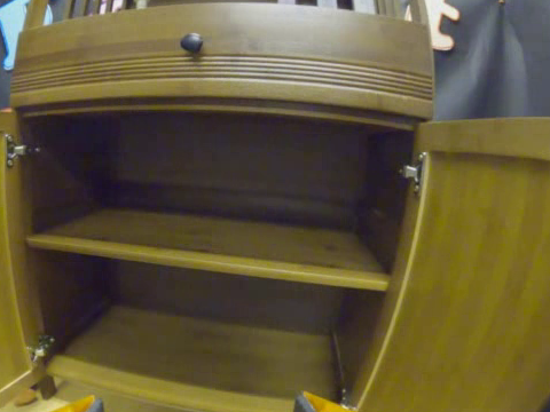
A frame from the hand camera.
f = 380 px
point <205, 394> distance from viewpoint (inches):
21.2
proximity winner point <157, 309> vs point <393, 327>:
point <393, 327>
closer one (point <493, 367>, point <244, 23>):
point <493, 367>
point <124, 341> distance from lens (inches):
26.3
